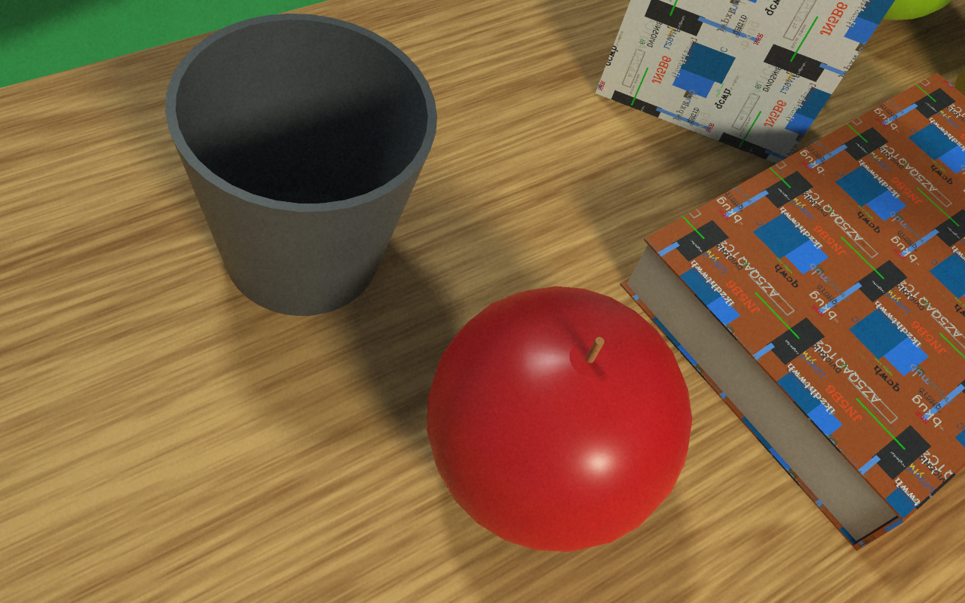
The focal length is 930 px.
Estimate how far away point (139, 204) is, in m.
0.353
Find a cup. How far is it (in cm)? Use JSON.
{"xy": [301, 145], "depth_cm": 34.8}
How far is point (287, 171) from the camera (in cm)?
35.6
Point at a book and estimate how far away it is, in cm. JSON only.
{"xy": [835, 307], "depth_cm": 34.4}
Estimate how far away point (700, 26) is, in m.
0.381
